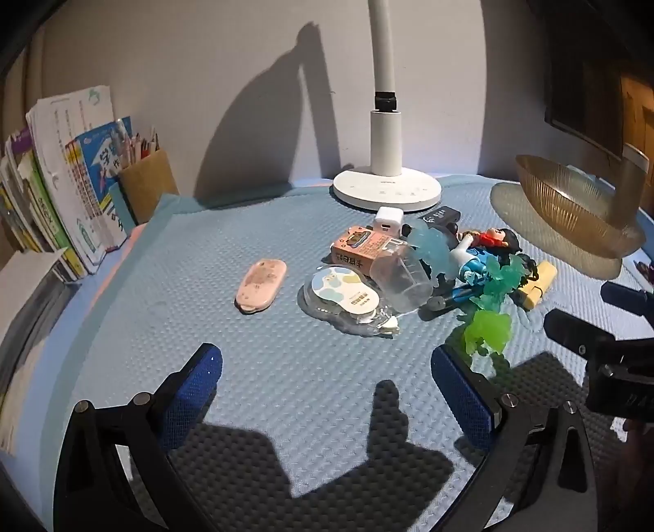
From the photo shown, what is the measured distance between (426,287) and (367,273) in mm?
57

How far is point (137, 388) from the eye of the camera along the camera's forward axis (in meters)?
0.135

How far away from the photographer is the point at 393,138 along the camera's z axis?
316 millimetres

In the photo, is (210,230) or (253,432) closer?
(253,432)

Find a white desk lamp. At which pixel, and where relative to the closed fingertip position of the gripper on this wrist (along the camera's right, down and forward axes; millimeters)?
(386,188), offset (84, -148, 185)

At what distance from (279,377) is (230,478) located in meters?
0.073

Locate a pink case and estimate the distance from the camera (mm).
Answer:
[261,285], 198 mm

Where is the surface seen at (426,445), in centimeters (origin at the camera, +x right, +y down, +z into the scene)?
(5.6, 9.3, 10.4)

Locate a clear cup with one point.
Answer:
(403, 276)

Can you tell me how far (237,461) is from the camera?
4.12 inches

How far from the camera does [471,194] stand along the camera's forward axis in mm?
326

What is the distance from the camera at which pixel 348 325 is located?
6.78 inches

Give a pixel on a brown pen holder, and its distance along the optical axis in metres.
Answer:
(147, 184), 0.318 metres

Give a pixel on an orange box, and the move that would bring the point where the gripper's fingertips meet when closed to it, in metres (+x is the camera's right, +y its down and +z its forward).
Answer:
(360,246), offset (0.031, -0.058, 0.082)

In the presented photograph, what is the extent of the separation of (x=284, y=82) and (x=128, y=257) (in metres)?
0.354

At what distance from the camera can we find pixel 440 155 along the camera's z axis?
404mm

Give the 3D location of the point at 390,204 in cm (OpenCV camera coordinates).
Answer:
(7.9, -8.2, 28.2)

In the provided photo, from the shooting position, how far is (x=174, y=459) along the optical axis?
101 mm

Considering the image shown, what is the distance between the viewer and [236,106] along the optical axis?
1.088 feet

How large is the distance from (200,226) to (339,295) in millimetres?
231

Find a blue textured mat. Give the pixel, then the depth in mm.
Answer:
[245, 348], 164 mm

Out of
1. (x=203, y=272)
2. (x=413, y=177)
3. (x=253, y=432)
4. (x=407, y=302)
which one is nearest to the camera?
(x=253, y=432)

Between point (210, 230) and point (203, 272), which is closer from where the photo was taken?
point (203, 272)
